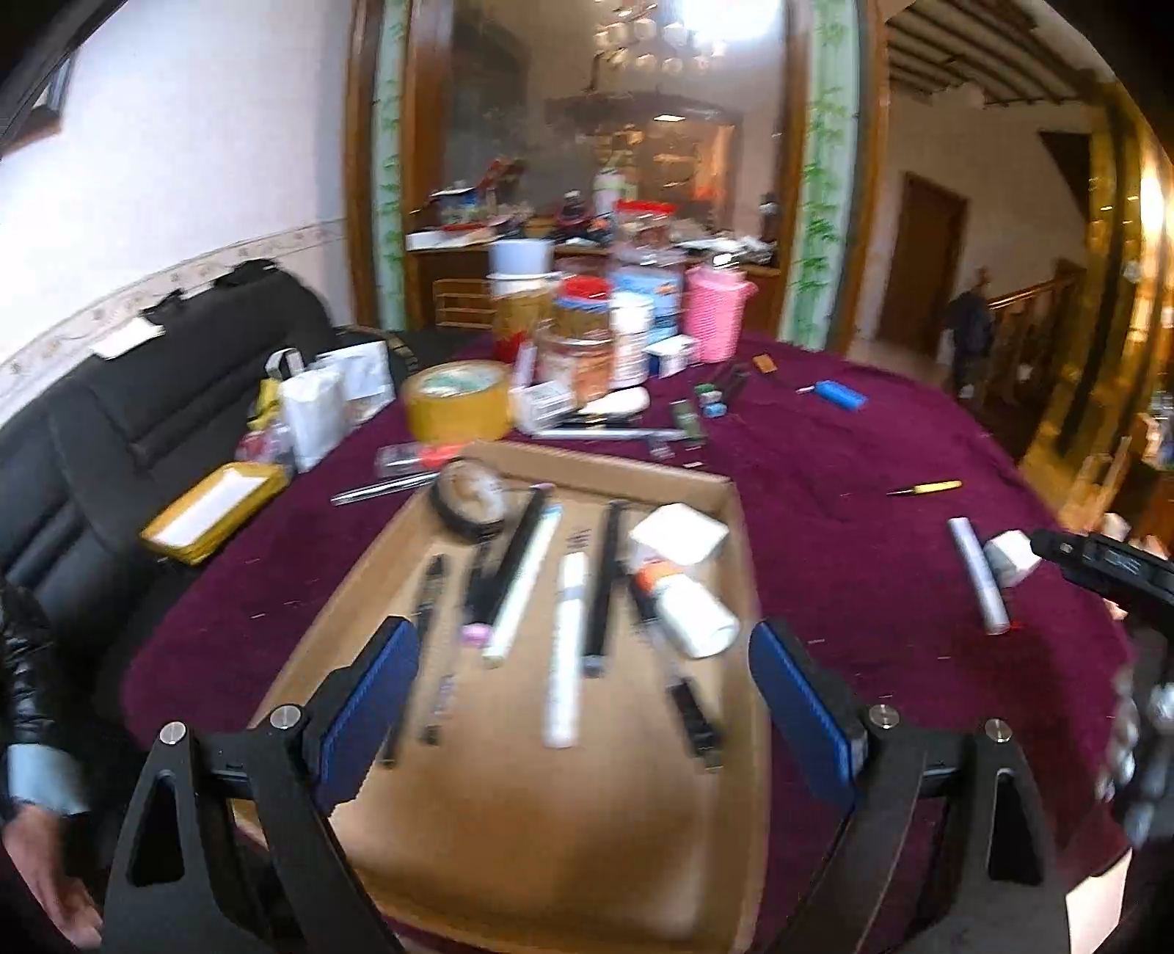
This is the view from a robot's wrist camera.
Query: A hand sweeping in sideways from the right side of the frame would come level with which one first, the tape roll or the white bottle at (695, 616)?
Result: the white bottle
Query: Which direction, right or left, is a sideways-moving arm going if it passes over the tape roll before the white bottle at (695, 616)?
Result: right
Query: If they were exactly equal in size, which would fill more of the frame: the white bottle at (695, 616) or the tape roll?
Result: the white bottle
